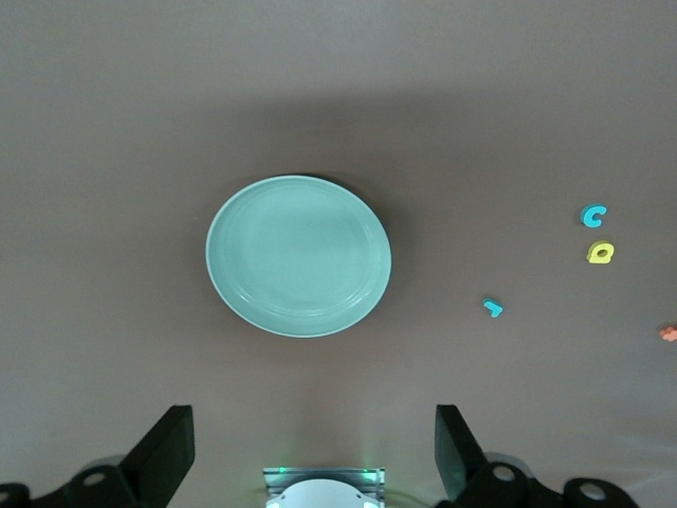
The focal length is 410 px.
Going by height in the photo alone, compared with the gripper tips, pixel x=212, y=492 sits lower.
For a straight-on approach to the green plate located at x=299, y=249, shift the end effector 36 mm left and 47 mm up.
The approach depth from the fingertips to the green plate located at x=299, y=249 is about 295 mm.
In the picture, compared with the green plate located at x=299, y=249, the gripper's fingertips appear lower.
